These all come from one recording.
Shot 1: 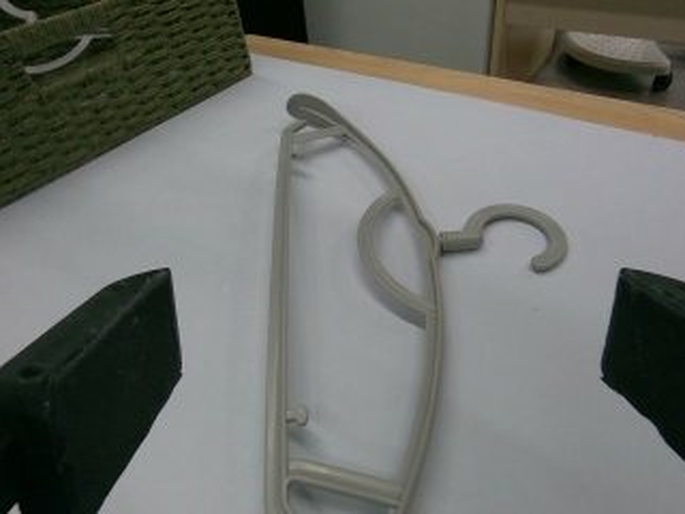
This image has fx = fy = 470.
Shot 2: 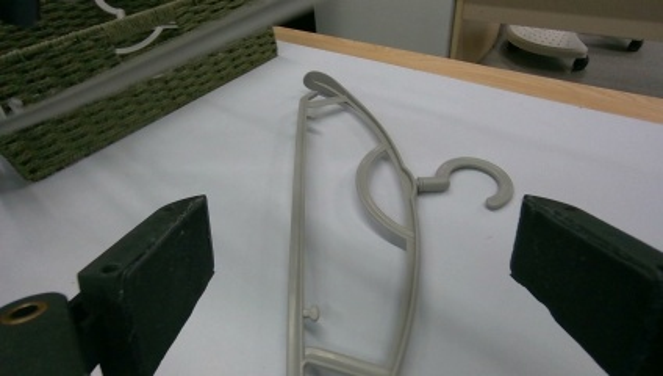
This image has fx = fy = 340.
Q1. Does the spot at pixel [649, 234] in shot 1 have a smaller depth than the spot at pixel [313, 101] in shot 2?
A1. yes

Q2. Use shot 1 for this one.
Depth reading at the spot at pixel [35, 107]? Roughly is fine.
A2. 394 mm

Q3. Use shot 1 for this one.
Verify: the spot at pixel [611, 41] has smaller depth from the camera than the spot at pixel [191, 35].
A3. no

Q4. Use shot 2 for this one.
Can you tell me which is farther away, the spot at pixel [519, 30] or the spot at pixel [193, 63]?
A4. the spot at pixel [519, 30]

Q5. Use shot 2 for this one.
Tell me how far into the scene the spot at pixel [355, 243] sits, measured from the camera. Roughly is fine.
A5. 267 mm

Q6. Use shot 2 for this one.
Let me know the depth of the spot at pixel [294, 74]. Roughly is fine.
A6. 496 mm

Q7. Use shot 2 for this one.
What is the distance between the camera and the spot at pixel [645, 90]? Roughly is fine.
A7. 1380 mm

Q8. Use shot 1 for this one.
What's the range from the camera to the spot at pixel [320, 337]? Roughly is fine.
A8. 266 mm

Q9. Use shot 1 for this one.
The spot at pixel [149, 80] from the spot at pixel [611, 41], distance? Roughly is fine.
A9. 1742 mm

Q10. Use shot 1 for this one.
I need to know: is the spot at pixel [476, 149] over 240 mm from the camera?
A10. yes

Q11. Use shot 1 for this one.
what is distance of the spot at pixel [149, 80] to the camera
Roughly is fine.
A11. 460 mm

